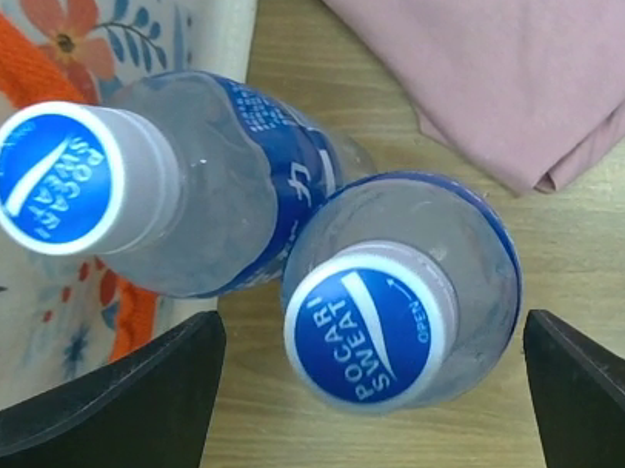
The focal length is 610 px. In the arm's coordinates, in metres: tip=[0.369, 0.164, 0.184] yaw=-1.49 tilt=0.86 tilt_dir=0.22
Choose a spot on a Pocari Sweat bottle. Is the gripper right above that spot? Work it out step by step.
Pocari Sweat bottle: at (187, 180)
Where the gripper would land: (370, 324)
Error right in the image ≈ -0.035 m
Error up in the image ≈ 0.034 m
Image right, in the arm's axes = (cos(yaw), sin(yaw)) = (cos(-1.49), sin(-1.49)) = (0.081, -0.997)
Image up, in the arm's axes = (-sin(yaw), cos(yaw)) = (0.997, 0.081)
Move = error right · image right + error up · image up = -0.035 · (0.081, -0.997) + 0.034 · (0.997, 0.081) = (0.031, 0.038) m
Target = tip + move = (0.369, 0.164) + (0.031, 0.038) = (0.400, 0.202) m
Distance to move = √(0.031² + 0.038²) = 0.049 m
Lined up (within 0.02 m)? 0.049 ≥ 0.02, so no
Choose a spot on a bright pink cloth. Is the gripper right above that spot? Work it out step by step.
Bright pink cloth: at (533, 6)
Where the gripper would land: (370, 324)
Error right in the image ≈ 0.049 m
Error up in the image ≈ 0.123 m
Image right, in the arm's axes = (cos(yaw), sin(yaw)) = (cos(-1.49), sin(-1.49)) = (0.081, -0.997)
Image up, in the arm's axes = (-sin(yaw), cos(yaw)) = (0.997, 0.081)
Move = error right · image right + error up · image up = 0.049 · (0.081, -0.997) + 0.123 · (0.997, 0.081) = (0.127, -0.039) m
Target = tip + move = (0.369, 0.164) + (0.127, -0.039) = (0.496, 0.125) m
Distance to move = √(0.127² + (-0.039)²) = 0.133 m
Lined up (within 0.02 m)? 0.133 ≥ 0.02, so no
